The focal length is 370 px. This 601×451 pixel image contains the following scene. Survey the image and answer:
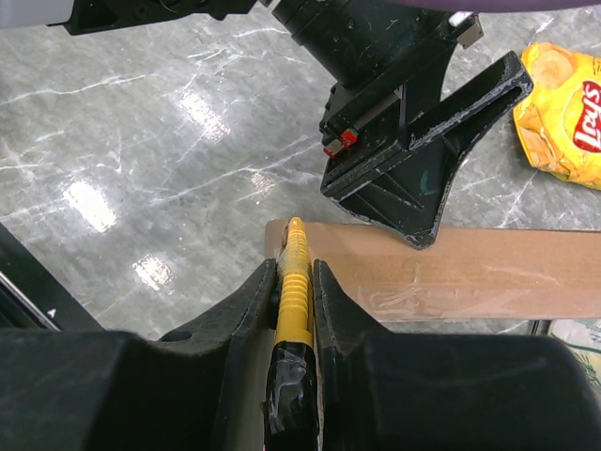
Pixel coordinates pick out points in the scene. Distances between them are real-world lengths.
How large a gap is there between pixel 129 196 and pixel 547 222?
19.55 inches

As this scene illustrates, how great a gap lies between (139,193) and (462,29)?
33.6 cm

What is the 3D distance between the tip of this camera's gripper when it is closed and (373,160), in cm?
6.6

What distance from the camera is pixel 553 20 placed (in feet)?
1.540

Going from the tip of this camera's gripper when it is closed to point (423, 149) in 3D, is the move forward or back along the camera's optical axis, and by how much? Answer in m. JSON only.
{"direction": "forward", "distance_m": 0.030}

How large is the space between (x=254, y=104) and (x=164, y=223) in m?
0.160

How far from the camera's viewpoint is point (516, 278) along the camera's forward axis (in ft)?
0.811

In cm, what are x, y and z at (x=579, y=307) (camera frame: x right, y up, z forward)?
(18.9, -5.9, 25.4)

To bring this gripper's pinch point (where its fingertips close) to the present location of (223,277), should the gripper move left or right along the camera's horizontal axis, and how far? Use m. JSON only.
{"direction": "left", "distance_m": 0.085}

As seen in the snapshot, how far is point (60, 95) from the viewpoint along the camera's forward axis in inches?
14.60

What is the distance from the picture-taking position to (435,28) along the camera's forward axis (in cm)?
15.7

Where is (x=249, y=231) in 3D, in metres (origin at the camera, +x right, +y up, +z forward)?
(-0.063, -0.009, 0.401)

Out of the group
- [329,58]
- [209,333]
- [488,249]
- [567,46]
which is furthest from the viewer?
[567,46]

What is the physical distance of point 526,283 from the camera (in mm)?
248

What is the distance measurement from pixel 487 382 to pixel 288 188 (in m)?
0.383

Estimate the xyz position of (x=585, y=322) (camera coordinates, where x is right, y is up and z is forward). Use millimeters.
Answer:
(308, -110, 405)

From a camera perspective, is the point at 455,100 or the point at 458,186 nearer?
the point at 455,100

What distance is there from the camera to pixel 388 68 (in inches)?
6.79

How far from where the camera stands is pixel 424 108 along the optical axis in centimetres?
17.8

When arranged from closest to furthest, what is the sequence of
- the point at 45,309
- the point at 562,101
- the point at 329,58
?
the point at 329,58, the point at 45,309, the point at 562,101

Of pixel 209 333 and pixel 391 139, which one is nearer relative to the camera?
pixel 209 333

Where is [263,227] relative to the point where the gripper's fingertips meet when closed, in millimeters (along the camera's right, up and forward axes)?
(-43, 14, 255)

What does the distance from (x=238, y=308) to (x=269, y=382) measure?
1.9 centimetres

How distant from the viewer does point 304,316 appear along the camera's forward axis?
4.12 inches

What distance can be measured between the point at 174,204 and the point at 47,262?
137 mm

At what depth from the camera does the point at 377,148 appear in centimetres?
17.4

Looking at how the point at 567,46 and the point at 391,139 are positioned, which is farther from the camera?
the point at 567,46
